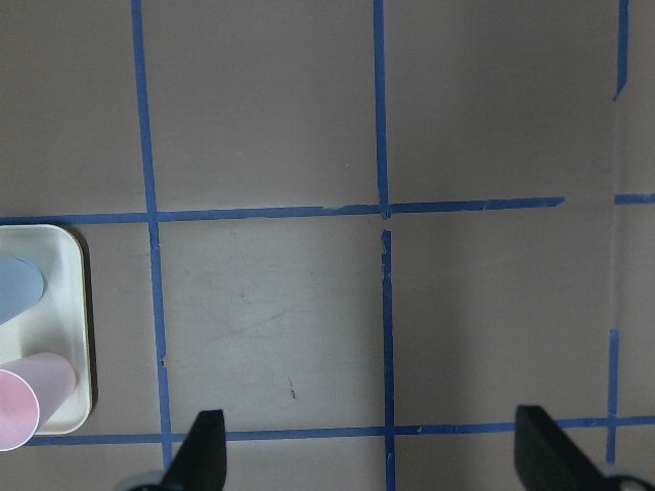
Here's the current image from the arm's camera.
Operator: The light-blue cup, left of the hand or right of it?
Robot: left
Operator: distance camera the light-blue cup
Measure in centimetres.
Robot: 45.9 cm
